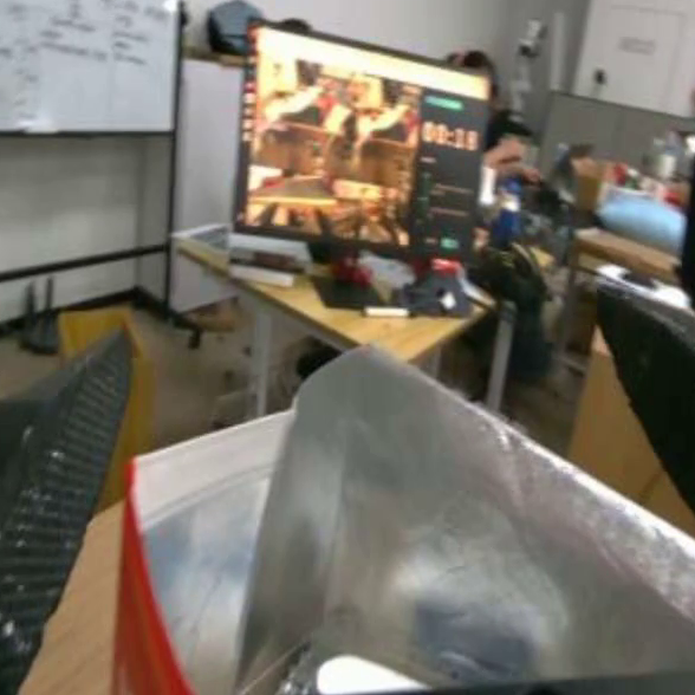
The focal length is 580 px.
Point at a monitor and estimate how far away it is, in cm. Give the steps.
Pixel: (362, 138)
Endpoints: (240, 127), (480, 161)
Size in the image = sqrt((480 - 240)^2 + (161 - 127)^2) = 242 px
Actual size ≈ 59.3 cm
Depth = focal length * actual size / size in the image = 580 * 59.3 / 242 = 142.1 cm
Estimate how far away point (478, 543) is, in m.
0.320
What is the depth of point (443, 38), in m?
5.254
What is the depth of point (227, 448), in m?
0.356
